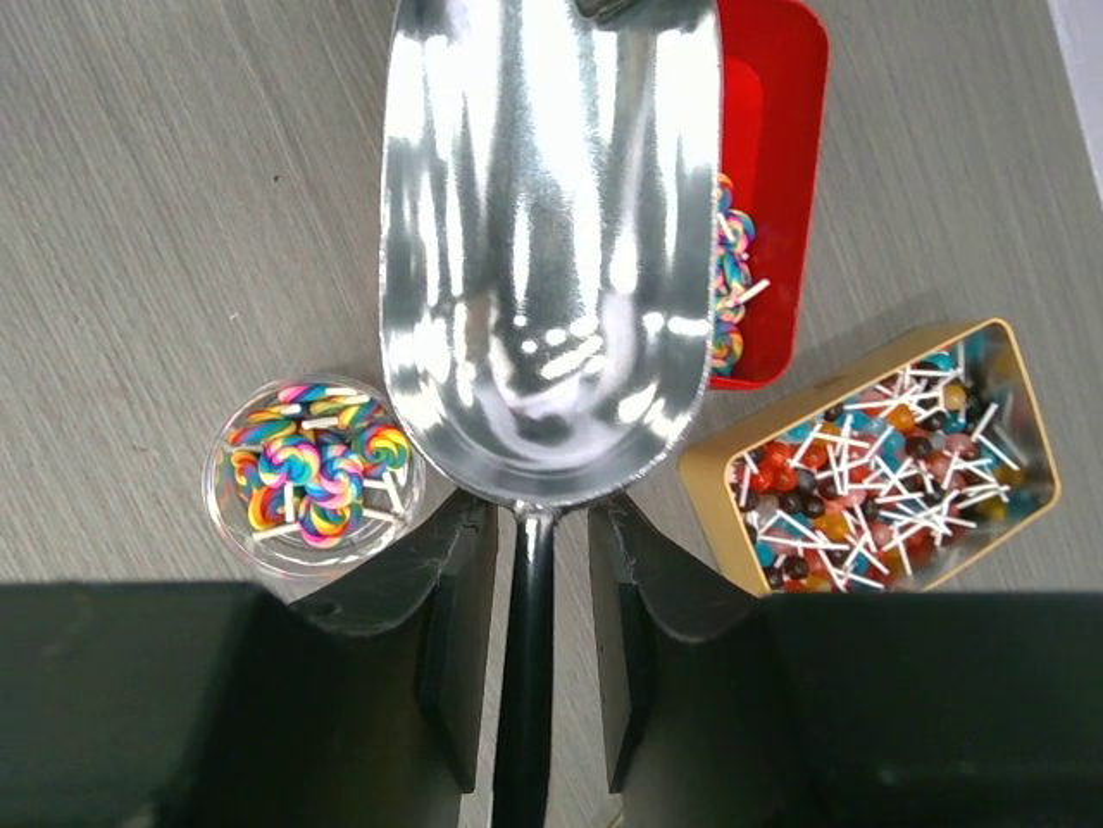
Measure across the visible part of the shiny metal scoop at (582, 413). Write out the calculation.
Physical span ≈ 5.3 cm
Opposite edges: (396, 408), (692, 416)
Span in pixels = √((692 - 396)² + (416 - 408)²) = 296 px
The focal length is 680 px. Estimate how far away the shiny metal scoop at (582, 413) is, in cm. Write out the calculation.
Depth = focal length × physical span / span in pixels = 680 × 5.3 / 296 = 12.2 cm
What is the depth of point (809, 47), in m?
0.324
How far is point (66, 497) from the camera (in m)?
0.288
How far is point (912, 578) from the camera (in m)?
0.366
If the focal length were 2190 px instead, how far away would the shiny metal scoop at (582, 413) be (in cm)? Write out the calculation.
Depth = focal length × physical span / span in pixels = 2190 × 5.3 / 296 = 39.2 cm
